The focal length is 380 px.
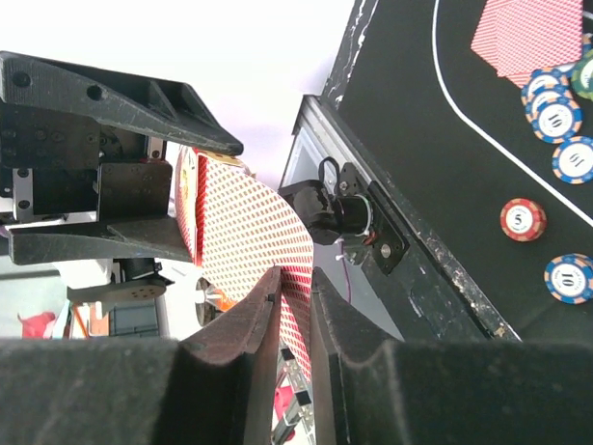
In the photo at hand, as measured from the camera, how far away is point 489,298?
16.00 inches

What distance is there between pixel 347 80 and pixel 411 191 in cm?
24.6

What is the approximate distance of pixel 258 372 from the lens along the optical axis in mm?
65

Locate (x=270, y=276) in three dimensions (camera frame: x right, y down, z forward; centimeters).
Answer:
(-0.9, 1.9, 13.1)

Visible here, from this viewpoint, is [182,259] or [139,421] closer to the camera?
[139,421]

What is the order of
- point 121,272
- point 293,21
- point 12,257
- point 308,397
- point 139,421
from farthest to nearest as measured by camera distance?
point 308,397 > point 293,21 > point 121,272 > point 12,257 > point 139,421

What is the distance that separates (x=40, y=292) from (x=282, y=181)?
2.577m

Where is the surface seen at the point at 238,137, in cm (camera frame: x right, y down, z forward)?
(-12.1, -17.8, 79.4)

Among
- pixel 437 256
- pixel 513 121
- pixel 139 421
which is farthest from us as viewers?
pixel 437 256

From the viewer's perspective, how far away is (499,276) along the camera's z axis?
1.291 ft

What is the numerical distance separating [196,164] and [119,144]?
72mm

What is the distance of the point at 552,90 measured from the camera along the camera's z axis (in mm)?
328

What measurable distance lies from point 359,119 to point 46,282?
2934 mm

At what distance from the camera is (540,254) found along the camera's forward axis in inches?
13.87

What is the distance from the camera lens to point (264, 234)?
0.152 metres

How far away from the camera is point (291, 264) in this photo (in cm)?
14.0

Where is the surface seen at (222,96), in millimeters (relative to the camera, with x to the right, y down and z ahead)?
(-140, -239, 715)

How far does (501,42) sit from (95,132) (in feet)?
1.243

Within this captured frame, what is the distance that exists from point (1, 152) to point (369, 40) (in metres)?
0.524

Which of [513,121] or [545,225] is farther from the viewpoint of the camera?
[513,121]

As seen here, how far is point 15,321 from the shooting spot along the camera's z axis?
2496mm

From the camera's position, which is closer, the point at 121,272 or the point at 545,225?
the point at 545,225

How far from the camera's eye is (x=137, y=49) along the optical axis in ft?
1.994
